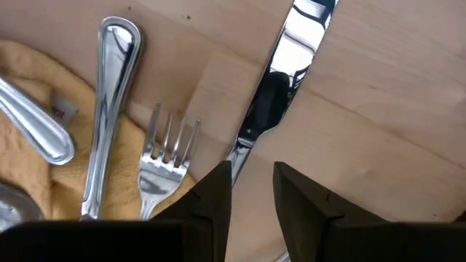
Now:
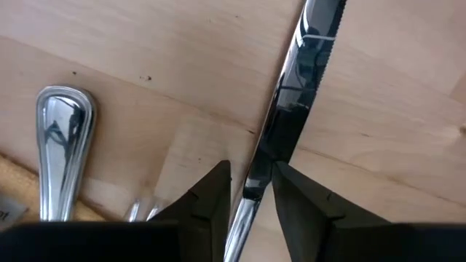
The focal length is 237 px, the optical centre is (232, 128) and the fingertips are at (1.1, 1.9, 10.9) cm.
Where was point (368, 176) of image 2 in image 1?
[371, 127]
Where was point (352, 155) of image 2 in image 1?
[357, 104]
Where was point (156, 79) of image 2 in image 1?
[194, 18]
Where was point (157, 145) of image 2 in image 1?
[189, 77]
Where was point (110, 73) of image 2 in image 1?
[157, 10]
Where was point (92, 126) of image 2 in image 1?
[139, 54]
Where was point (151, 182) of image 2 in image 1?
[181, 110]
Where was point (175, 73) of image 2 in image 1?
[210, 15]
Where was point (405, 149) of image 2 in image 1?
[410, 105]
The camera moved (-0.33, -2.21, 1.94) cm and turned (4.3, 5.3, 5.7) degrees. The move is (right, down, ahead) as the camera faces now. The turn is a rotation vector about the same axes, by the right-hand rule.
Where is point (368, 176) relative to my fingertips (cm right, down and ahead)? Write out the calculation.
Match in image 1: (371, 127)
Lens distortion: small
Without the rotation = (371, 127) rotated by (-4.3, -5.3, -5.7) degrees = (343, 132)
Disparity in y = 132 − 176 = -44 px
Pixels from centre = 132 − 128 = 4 px
Depth = (focal length × move down − pixels from centre × move ahead) / disparity = (237 × (-2.21) − 4 × 1.94) / (-44) = (-523.77 − 7.76) / (-44) = -531.53 / (-44) = 12.1 cm
Right of the camera = (x − centre x) × depth / focal length = (368 − 232) × 12.1 / 237 = 6.9 cm
Down from the camera = (y − centre y) × depth / focal length = (176 − 128) × 12.1 / 237 = 2.5 cm
Offset = (right, down, depth) − fingertips = (6.9, 2.5, 12.1) − (1.1, 1.9, 10.9) = (5.8, 0.6, 1.2) cm
Would closing now pinch that exact spot? no
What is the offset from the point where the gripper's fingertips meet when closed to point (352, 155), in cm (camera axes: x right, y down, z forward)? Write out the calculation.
Match in image 1: (357, 104)
Lens distortion: small
Without the rotation = (357, 104) rotated by (-4.3, -5.3, -5.7) degrees = (328, 112)
Disparity in y = 112 − 155 = -43 px
Pixels from centre = 112 − 128 = -16 px
Depth = (focal length × move down − pixels from centre × move ahead) / disparity = (237 × (-2.21) − (-16) × 1.94) / (-43) = (-523.77 − (-31.04)) / (-43) = -492.73 / (-43) = 11.5 cm
Right of the camera = (x − centre x) × depth / focal length = (352 − 232) × 11.5 / 237 = 5.8 cm
Down from the camera = (y − centre y) × depth / focal length = (155 − 128) × 11.5 / 237 = 1.3 cm
Offset = (right, down, depth) − fingertips = (5.8, 1.3, 11.5) − (1.1, 1.9, 10.9) = (4.7, -0.6, 0.6) cm
Would closing now pinch that exact spot? maybe
